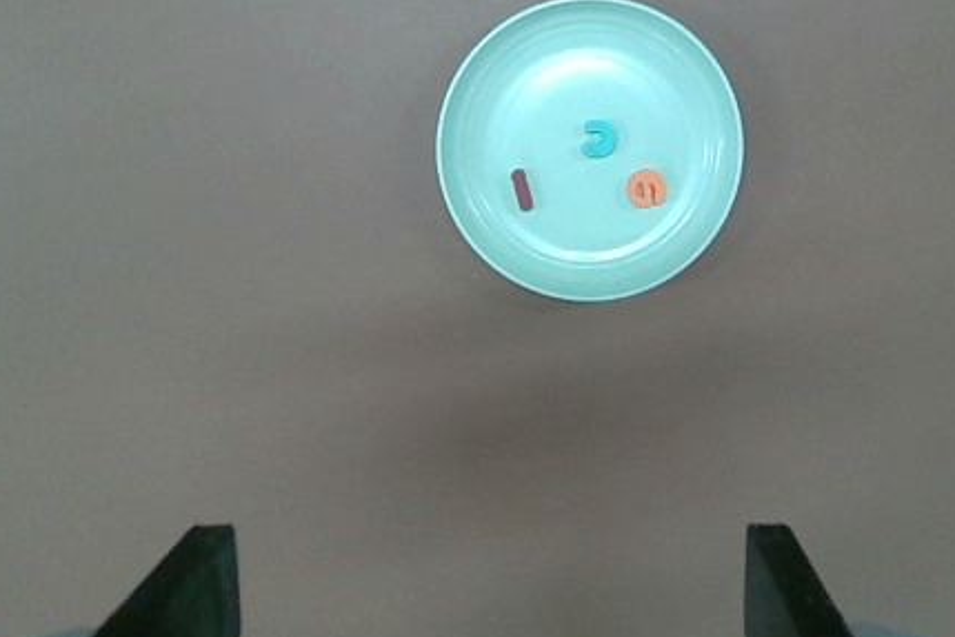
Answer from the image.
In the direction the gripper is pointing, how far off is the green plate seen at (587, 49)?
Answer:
around 41.5 cm
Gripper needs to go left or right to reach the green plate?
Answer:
right
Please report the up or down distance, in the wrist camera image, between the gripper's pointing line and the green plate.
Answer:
up: 13.7 cm
